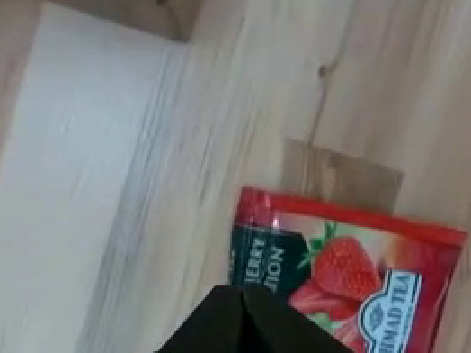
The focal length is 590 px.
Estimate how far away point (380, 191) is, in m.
0.19
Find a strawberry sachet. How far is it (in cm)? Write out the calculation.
Pixel: (358, 265)
Edges: (230, 253), (440, 311)
Apparent size = sqrt((440 - 230)**2 + (311 - 253)**2) = 218 px
True size ~ 7.1 cm
Distance from the camera = focal length * true size / apparent size = 590 * 7.1 / 218 = 19.2 cm
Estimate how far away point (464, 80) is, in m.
0.19
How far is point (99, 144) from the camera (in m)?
0.20
